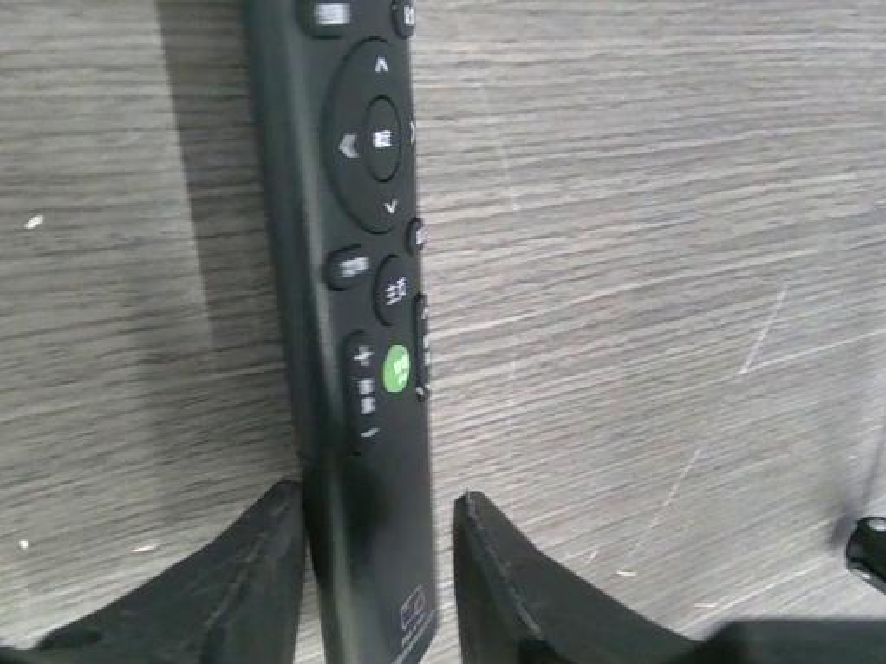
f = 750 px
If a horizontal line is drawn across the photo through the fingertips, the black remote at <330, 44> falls above it.
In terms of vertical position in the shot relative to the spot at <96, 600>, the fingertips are further up.
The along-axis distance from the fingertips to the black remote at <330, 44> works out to 0.029 m.
